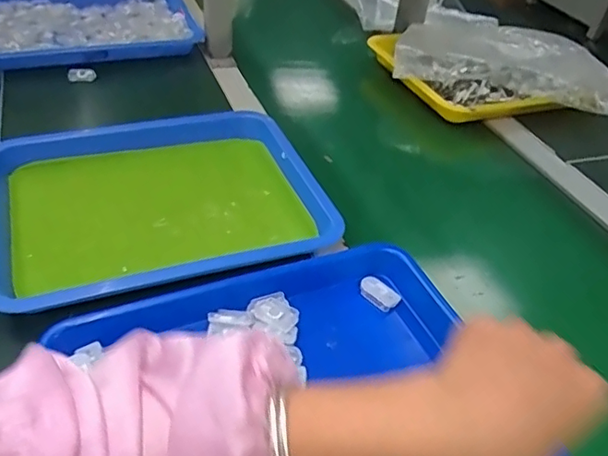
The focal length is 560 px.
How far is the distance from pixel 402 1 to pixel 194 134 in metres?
0.484

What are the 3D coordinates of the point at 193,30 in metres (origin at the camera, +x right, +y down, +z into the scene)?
(-0.179, -0.319, 0.901)

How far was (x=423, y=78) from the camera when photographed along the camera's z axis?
2.661ft

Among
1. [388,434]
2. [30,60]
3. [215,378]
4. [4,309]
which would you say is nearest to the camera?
[215,378]

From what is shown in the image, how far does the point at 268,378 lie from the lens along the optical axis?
27.7 cm

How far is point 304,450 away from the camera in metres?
0.266

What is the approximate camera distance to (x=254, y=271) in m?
0.499

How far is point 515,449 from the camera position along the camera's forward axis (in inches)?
10.85

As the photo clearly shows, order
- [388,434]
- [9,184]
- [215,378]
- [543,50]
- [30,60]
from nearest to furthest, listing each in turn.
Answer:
1. [215,378]
2. [388,434]
3. [9,184]
4. [30,60]
5. [543,50]

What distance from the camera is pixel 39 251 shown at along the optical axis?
20.31 inches

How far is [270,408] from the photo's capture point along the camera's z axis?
10.63 inches

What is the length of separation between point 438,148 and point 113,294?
56.2 cm

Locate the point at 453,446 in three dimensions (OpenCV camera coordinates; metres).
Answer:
(0.071, 0.104, 0.272)

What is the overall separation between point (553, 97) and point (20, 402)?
787 mm

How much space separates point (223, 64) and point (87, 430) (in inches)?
28.36

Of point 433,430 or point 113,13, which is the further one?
point 113,13

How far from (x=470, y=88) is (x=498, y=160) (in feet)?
0.372

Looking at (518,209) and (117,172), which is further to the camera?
(518,209)

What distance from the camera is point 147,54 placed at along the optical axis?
2.811ft

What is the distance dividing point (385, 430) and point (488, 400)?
0.052 m

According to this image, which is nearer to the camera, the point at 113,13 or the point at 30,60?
the point at 30,60

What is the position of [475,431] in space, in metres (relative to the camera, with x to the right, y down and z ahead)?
(0.082, 0.097, 0.273)

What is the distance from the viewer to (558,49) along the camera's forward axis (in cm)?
89.3
